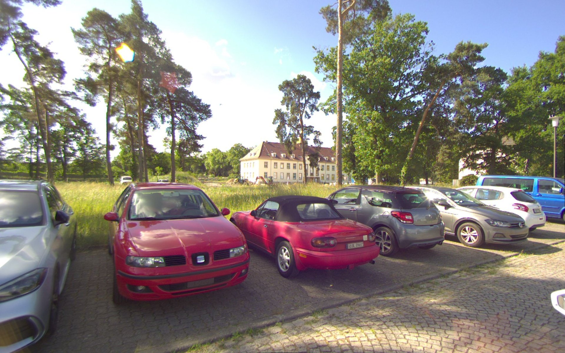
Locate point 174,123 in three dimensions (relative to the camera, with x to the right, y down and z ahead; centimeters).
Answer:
(-1615, -770, 4226)

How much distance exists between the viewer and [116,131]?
4841 centimetres

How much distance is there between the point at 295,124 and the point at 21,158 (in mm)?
76066

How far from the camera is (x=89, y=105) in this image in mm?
34639

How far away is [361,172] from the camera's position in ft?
231

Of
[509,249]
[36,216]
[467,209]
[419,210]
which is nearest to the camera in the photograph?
[36,216]

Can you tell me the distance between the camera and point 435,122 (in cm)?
4134

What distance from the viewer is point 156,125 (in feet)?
152

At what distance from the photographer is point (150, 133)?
49248 mm

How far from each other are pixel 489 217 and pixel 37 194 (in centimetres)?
912

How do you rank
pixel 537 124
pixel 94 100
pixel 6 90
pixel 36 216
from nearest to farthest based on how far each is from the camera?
pixel 36 216
pixel 94 100
pixel 537 124
pixel 6 90

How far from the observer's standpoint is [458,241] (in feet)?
25.1

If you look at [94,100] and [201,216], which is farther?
[94,100]

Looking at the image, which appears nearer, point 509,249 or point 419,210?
point 419,210

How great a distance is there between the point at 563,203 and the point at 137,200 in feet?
51.5

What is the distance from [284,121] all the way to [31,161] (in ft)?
235

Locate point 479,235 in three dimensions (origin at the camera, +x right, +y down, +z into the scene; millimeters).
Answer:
(4875, 1374, 7265)

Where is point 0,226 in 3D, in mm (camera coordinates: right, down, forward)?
(-3066, 491, 3127)

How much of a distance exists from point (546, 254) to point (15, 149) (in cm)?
10457

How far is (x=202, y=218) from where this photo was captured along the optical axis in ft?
14.0

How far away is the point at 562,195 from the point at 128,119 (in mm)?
55858

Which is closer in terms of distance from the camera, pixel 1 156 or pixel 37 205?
pixel 37 205

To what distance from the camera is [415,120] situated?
45.7 m
